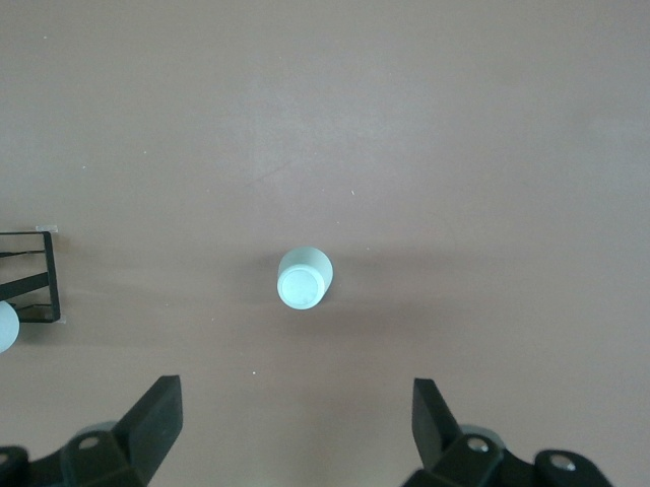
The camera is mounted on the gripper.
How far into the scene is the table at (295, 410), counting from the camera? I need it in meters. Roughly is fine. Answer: approx. 0.58 m
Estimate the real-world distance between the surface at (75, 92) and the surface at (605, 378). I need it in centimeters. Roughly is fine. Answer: approx. 84 cm
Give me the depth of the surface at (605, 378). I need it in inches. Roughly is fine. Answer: approx. 22 in
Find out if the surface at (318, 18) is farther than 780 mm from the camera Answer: nope
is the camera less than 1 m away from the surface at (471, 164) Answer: yep
